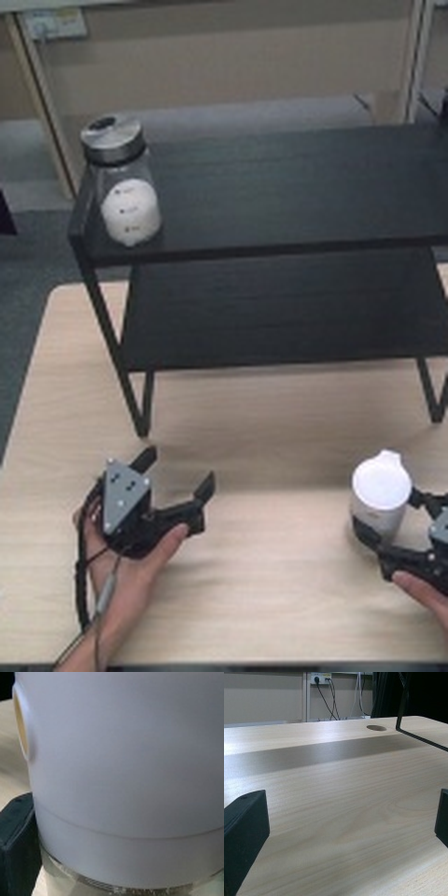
<question>Tell me the distance from the viewpoint to the white-capped shaker at 144,756. Round it.</question>
<answer>about 6 cm</answer>
<question>Estimate, in the real 3D scene, the distance from the spot at 18,815 to the white-capped shaker at 144,756. Round it.</question>
<answer>about 5 cm</answer>
<question>At what distance from the camera does the spot at 67,819 appear? Round it.</question>
<answer>about 7 cm</answer>
